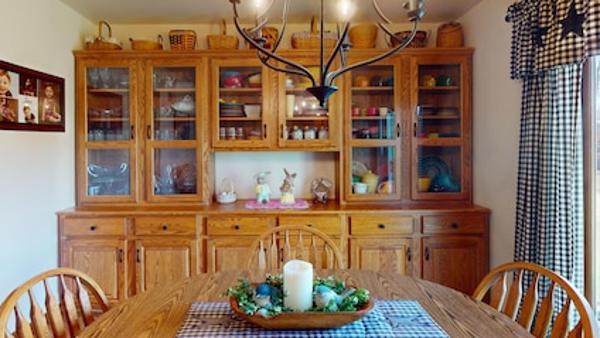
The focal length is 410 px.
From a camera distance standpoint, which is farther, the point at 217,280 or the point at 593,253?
the point at 593,253

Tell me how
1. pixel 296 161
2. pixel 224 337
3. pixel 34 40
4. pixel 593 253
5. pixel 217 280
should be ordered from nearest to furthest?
pixel 224 337 → pixel 217 280 → pixel 593 253 → pixel 34 40 → pixel 296 161

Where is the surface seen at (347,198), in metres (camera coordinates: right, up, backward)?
(0.36, -0.24, -3.18)

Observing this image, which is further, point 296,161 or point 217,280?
point 296,161

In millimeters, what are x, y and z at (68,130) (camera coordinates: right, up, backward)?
(-1779, 289, -3070)

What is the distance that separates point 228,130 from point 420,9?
221 cm

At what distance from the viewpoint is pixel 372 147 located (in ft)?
10.7

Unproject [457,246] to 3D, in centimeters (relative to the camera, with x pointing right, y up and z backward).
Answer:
(115, -58, -301)

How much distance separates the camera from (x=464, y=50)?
320 centimetres

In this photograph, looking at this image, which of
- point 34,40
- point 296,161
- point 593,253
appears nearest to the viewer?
point 593,253

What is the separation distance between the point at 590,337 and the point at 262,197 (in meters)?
2.35

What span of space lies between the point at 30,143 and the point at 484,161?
10.5 feet

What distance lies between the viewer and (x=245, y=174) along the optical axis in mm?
3520

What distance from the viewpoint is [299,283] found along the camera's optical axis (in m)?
1.19

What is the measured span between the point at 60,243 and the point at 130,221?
557 mm

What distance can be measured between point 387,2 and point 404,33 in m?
0.33

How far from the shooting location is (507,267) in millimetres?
1497

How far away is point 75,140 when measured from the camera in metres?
3.15

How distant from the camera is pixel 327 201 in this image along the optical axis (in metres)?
3.37

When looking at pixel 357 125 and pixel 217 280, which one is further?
pixel 357 125

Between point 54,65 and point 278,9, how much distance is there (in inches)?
66.3

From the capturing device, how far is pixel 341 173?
3.20 meters

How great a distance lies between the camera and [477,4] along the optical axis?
10.4 feet
